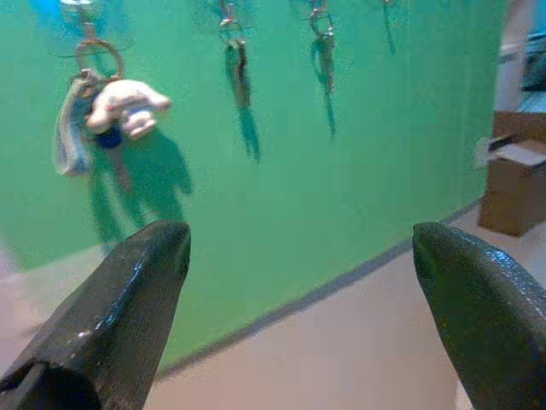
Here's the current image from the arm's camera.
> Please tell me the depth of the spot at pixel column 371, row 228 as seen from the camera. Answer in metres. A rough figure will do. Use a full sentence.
The scene depth at the spot at pixel column 371, row 228 is 0.41 meters.
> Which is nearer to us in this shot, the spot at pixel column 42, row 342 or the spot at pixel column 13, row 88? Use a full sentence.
Between the spot at pixel column 42, row 342 and the spot at pixel column 13, row 88, the one more in the foreground is the spot at pixel column 42, row 342.
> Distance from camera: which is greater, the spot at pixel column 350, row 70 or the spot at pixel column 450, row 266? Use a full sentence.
Checking the spot at pixel column 350, row 70 against the spot at pixel column 450, row 266, the farther from the camera turns out to be the spot at pixel column 350, row 70.
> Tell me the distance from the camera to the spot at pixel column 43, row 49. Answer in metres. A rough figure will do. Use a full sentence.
The picture puts the spot at pixel column 43, row 49 at a depth of 0.20 meters.
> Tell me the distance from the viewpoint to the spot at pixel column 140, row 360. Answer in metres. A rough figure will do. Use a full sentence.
In this image, the depth of the spot at pixel column 140, row 360 is roughly 0.07 meters.
